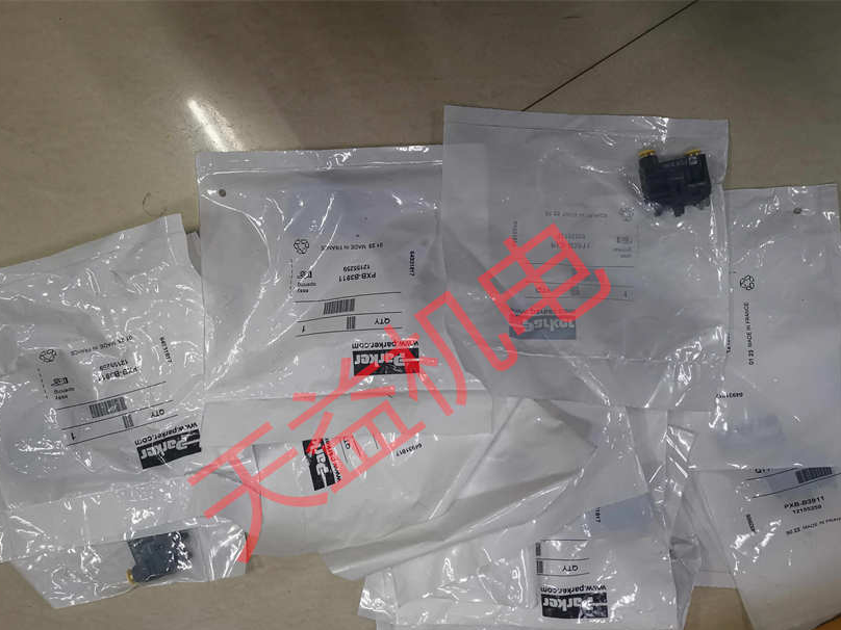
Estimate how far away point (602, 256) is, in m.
0.378
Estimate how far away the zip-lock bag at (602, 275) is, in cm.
38.8
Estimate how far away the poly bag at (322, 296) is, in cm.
39.0
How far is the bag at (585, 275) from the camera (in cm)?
38.8
